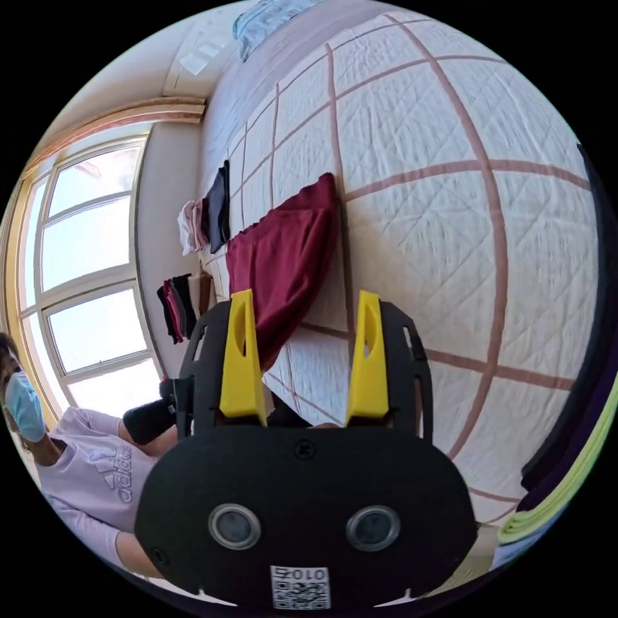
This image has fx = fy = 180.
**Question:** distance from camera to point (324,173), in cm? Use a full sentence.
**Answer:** Point (324,173) has a depth from the camera of 19.7 cm.

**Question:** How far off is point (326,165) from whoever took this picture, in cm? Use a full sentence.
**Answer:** The distance from the camera to point (326,165) is 19.7 cm.

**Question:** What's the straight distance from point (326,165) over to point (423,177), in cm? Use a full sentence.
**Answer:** Taking depth into account, point (326,165) and point (423,177) are 13.8 cm apart.

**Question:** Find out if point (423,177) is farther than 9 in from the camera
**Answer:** No.

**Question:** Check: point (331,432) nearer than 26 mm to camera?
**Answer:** No.

